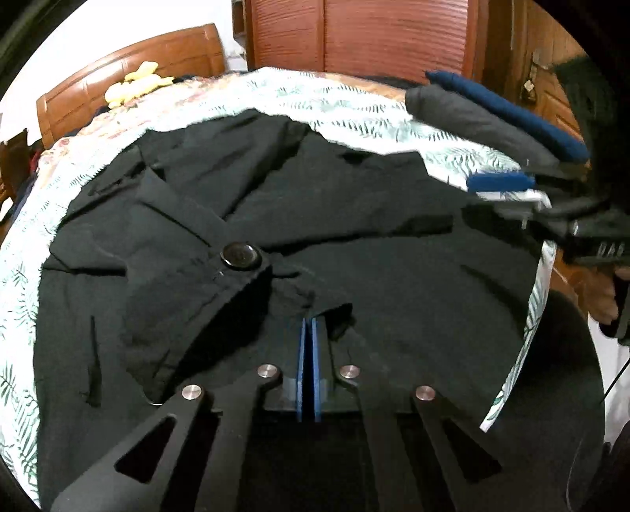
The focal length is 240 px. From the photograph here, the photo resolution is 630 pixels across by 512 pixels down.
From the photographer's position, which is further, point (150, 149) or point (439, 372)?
point (150, 149)

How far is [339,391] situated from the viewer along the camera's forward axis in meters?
0.073

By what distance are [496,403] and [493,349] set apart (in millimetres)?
40

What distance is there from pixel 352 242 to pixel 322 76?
78.0 centimetres

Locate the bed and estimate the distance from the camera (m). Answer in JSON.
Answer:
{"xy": [354, 94], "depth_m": 0.553}

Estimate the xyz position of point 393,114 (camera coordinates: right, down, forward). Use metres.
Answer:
(0.200, -0.356, 0.470)

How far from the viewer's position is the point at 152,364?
0.111 metres

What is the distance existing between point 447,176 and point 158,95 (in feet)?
4.800

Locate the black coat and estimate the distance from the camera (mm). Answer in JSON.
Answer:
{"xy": [354, 236], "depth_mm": 196}

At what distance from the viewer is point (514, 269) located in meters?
0.160

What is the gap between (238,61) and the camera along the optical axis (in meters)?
1.350

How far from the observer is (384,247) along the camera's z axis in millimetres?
187

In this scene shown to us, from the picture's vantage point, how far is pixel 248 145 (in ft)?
0.979

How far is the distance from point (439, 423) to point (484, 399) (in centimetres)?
9.7

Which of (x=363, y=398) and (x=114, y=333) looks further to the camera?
(x=114, y=333)

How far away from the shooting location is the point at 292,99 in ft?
1.840

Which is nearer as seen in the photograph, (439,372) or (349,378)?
(349,378)

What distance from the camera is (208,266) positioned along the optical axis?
152 mm

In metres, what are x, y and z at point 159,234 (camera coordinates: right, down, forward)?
(-0.146, -0.030, 0.205)
